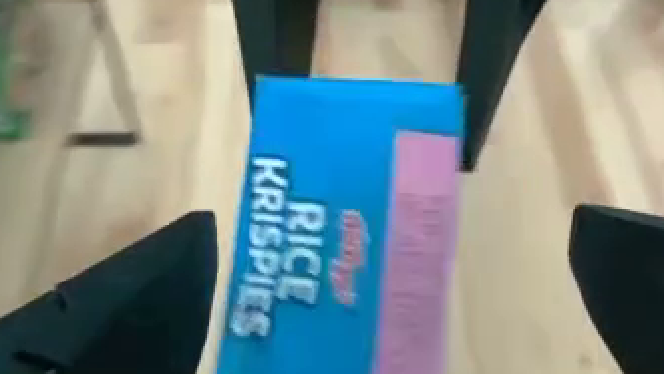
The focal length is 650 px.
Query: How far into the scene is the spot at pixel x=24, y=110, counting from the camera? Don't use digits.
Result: Thirty-three centimetres
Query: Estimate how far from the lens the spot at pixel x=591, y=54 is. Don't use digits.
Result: Sixty-one centimetres
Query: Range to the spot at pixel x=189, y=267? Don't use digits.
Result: Nine centimetres
